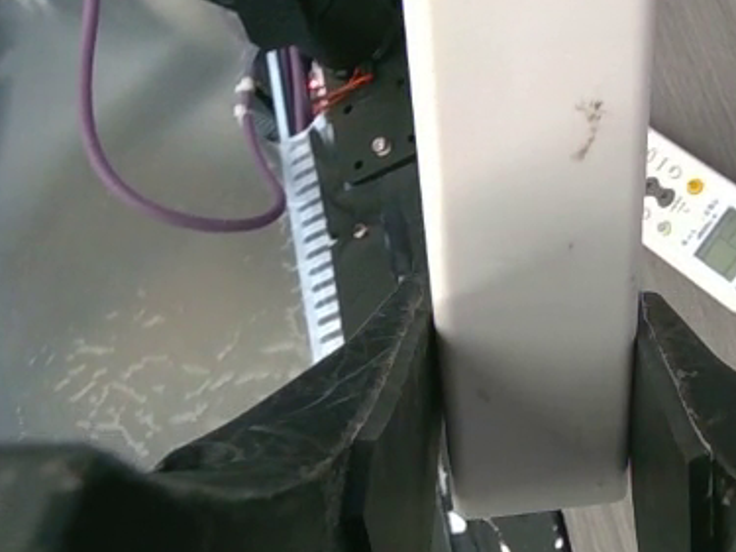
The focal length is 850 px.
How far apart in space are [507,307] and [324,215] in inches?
17.28

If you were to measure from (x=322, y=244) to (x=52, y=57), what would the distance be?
35.7cm

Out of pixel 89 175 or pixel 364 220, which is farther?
pixel 89 175

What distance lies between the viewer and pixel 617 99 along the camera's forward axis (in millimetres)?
96

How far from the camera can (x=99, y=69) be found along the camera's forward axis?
72.5 centimetres

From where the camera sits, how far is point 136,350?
0.63m

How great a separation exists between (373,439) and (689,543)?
32mm

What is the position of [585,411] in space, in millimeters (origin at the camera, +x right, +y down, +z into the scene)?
(32, 20, 123)

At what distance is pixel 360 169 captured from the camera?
0.53 meters

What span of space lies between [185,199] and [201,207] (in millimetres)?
18

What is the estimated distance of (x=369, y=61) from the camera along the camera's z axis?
534 mm

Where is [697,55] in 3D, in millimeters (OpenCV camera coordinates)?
(173, -116, 419)

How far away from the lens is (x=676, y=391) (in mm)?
93

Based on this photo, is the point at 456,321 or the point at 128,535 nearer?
the point at 128,535

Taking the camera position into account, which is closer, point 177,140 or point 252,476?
point 252,476

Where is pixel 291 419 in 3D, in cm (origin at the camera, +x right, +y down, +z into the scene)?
(-0.7, 1.4, 8.8)

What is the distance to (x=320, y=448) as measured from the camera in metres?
0.08

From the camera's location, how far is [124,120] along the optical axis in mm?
691

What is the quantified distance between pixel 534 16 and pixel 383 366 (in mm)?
44

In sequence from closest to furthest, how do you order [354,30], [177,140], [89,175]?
[354,30]
[177,140]
[89,175]

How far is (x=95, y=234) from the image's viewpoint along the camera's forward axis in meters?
0.68

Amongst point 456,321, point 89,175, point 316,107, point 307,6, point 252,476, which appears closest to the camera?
point 252,476

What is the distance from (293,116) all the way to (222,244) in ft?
0.32
